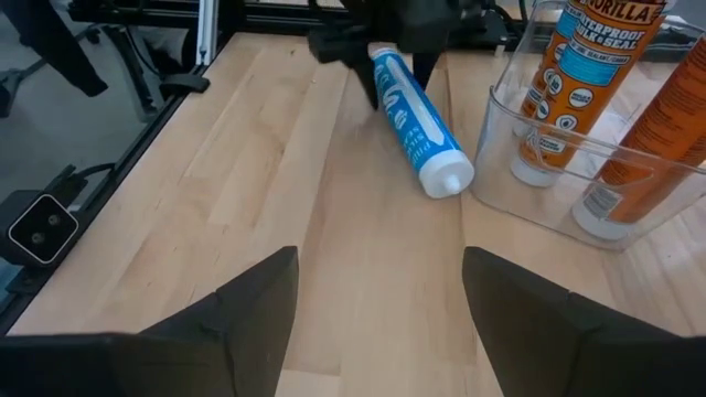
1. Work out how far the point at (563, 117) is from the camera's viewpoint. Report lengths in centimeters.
29.7
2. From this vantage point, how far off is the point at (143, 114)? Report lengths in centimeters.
126.0
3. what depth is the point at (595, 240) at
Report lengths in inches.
12.2
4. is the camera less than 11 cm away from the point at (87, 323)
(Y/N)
N
